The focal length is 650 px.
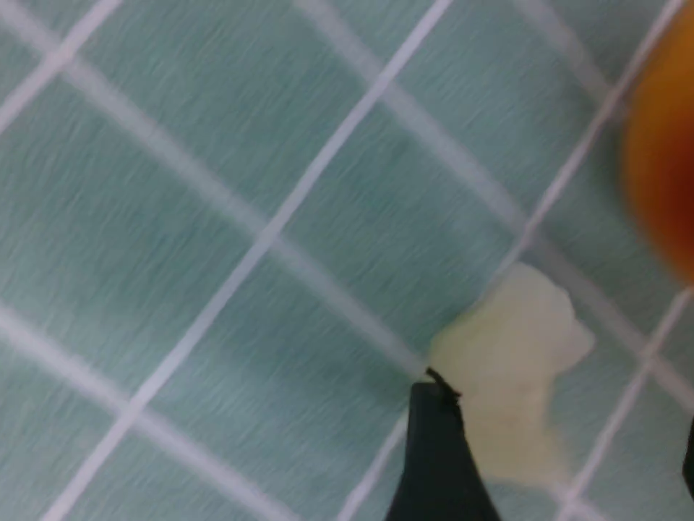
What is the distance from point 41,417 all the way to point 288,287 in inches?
2.01

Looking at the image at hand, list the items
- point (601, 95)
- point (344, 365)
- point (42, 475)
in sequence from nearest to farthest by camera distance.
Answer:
point (42, 475) < point (344, 365) < point (601, 95)

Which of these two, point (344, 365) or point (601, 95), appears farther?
point (601, 95)

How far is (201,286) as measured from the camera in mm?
126

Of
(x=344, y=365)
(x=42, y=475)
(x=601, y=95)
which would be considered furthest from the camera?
(x=601, y=95)

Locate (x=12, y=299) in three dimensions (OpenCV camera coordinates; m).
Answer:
(-0.058, 0.007, 0.113)

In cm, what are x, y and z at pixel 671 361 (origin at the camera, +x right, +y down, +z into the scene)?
(8.5, 2.6, 17.4)

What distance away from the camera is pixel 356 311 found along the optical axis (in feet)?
0.455

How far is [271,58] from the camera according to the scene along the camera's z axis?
13.3 centimetres

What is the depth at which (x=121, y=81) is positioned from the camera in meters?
0.121

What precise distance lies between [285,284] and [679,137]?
84 mm

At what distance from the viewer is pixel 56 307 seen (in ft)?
0.378

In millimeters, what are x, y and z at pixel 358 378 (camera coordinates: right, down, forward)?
(2, 25, 138)

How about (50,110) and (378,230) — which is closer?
(50,110)

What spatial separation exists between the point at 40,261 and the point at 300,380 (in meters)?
0.054

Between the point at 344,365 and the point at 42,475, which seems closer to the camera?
the point at 42,475

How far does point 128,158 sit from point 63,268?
23 millimetres

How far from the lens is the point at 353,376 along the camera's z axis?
0.138m

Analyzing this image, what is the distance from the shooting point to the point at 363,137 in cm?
14.1

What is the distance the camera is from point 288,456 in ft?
0.432

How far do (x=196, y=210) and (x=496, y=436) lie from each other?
0.277ft

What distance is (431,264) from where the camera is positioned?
0.480 ft

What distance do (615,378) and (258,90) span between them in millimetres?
112
